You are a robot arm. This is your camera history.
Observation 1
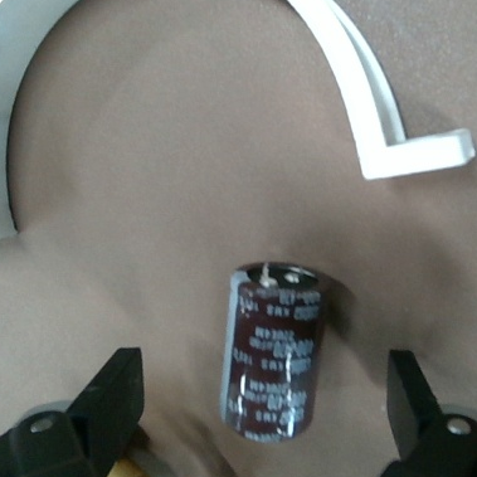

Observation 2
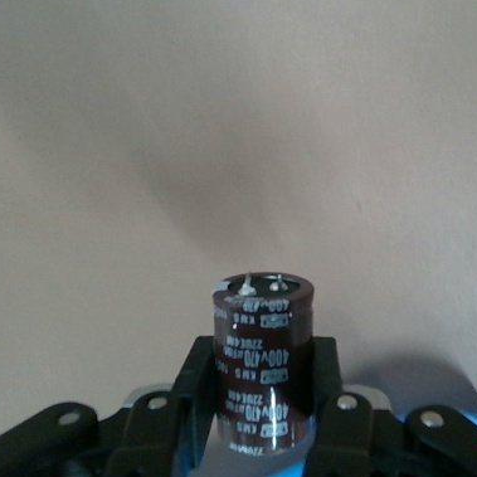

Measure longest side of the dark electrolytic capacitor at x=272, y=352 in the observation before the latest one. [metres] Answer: about 0.052 m
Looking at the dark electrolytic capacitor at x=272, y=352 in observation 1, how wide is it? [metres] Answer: about 0.028 m
